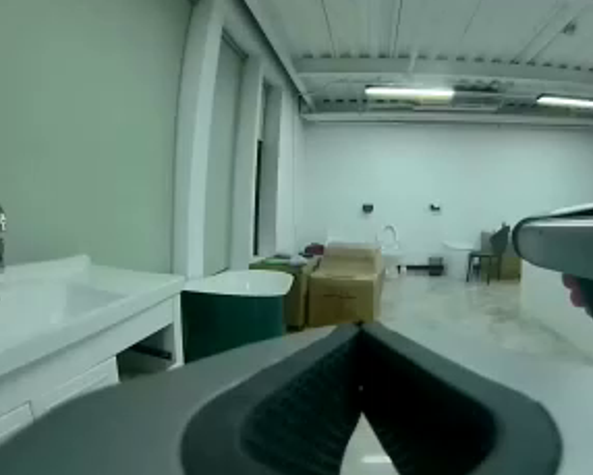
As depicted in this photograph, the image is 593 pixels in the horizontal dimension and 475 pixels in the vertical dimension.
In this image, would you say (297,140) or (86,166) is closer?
(86,166)

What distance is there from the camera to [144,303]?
3.146 feet

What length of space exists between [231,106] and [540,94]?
14.362 ft

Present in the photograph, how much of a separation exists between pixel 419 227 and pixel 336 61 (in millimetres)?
2764

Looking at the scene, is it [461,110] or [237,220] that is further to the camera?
[461,110]

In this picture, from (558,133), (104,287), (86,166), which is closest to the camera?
(104,287)

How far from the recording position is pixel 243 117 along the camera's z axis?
9.453 feet

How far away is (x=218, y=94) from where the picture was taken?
2.476m

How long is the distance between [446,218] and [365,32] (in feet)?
10.082

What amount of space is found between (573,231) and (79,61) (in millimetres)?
1738

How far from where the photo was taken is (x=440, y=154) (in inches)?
173.84

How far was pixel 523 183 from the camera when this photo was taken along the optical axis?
4.162 metres

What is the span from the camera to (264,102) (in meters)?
3.611

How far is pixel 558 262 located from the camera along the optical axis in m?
0.138

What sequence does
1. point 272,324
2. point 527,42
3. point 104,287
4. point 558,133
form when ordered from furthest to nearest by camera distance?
point 558,133, point 527,42, point 272,324, point 104,287

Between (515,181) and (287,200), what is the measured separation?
141.94 inches

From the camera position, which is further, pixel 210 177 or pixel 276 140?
pixel 276 140

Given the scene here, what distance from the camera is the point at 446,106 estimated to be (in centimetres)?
411.5

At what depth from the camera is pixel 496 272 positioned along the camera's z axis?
4.128m

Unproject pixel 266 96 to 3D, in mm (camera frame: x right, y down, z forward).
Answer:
(-412, -1710, 3610)

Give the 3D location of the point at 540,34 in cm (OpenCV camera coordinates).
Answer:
(247.9, -199.9, 214.4)

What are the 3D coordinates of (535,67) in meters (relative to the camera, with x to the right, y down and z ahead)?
(2.977, -2.022, 2.798)

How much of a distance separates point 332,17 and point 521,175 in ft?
12.758
